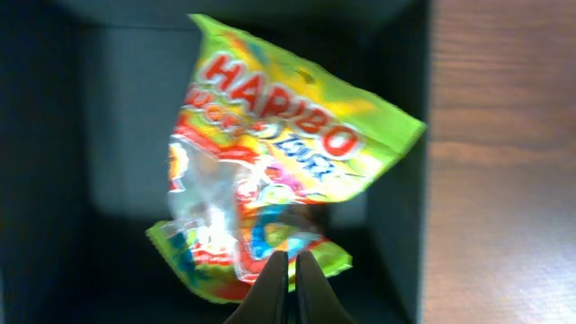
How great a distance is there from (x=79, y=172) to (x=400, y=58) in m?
0.204

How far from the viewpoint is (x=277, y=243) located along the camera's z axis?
0.168m

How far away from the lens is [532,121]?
0.235m

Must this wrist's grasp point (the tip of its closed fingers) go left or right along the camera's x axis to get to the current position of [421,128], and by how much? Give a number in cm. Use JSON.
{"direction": "right", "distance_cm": 6.7}

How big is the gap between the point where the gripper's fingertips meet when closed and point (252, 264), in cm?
7.8

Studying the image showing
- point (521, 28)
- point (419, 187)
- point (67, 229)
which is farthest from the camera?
point (521, 28)

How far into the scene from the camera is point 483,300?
244 mm

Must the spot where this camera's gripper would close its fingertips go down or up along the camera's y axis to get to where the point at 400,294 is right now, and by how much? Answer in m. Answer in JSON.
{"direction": "down", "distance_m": 0.042}

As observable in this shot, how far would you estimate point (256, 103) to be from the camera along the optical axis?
17.3 centimetres

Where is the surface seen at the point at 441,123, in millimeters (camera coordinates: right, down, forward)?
(116, -30, 224)

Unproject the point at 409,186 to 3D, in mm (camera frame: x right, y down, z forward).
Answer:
(64, 13, 156)

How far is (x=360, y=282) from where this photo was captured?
19.6cm

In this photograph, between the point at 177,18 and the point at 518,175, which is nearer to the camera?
the point at 177,18

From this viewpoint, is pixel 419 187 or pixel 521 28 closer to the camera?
pixel 419 187

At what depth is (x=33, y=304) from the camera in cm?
14.0

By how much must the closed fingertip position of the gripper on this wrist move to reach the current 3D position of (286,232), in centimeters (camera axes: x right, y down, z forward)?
(-0.1, 0.8, 7.7)

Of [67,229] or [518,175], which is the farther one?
[518,175]

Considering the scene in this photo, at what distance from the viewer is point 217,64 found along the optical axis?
18.0 cm

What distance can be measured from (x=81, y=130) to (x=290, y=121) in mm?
134

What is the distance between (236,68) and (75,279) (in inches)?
6.27

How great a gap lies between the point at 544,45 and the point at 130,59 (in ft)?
1.018

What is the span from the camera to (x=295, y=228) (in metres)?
0.175

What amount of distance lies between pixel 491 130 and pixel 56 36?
0.995 ft

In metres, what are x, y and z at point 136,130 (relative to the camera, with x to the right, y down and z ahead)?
(-0.103, -0.022, 0.194)

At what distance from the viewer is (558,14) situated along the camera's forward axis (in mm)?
229

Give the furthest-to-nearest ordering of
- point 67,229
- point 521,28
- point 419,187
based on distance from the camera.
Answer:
point 521,28 > point 67,229 > point 419,187

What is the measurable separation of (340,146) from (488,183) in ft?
0.511
